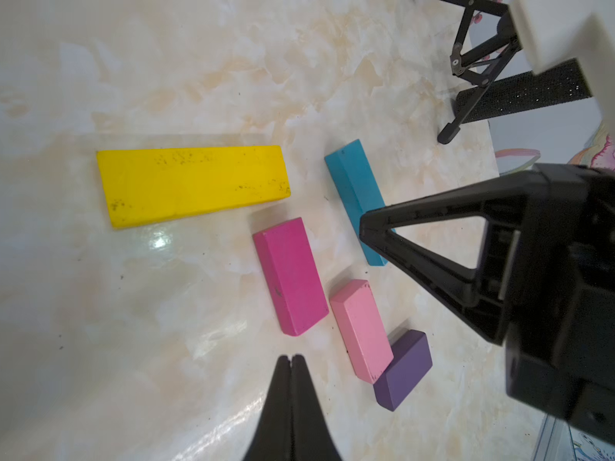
From where this photo was taken, how far away is the spot at pixel (315, 413)?
Around 2.7 inches

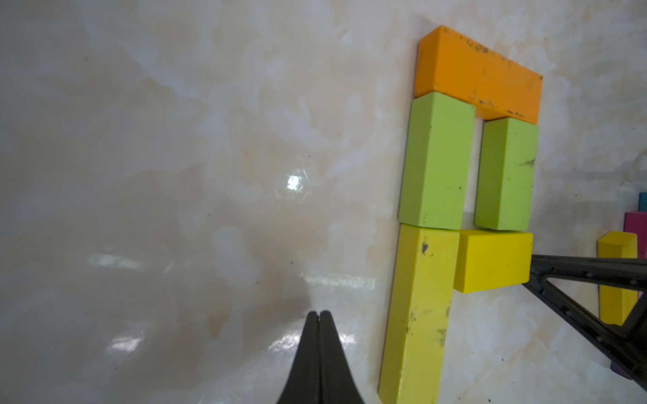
From where this photo was taken, how far away is the spot at pixel (465, 346)?
Around 5.8 inches

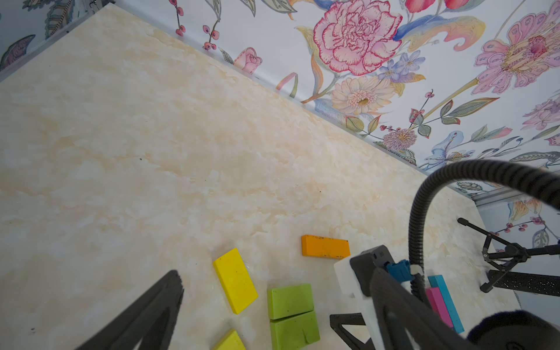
From where this photo was taken, how far away is the spot at pixel (306, 52)?
Around 15.8 inches

